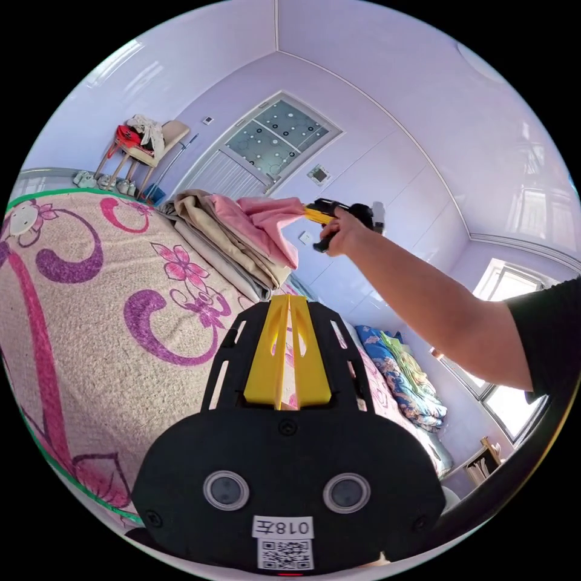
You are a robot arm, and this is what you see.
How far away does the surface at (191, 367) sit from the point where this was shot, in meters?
0.169

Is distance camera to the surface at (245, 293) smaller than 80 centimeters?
Yes.

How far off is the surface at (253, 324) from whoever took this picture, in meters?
0.095

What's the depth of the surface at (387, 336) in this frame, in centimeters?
175.3

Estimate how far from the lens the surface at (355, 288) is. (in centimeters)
188.1

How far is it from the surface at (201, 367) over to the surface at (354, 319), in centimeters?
202.1

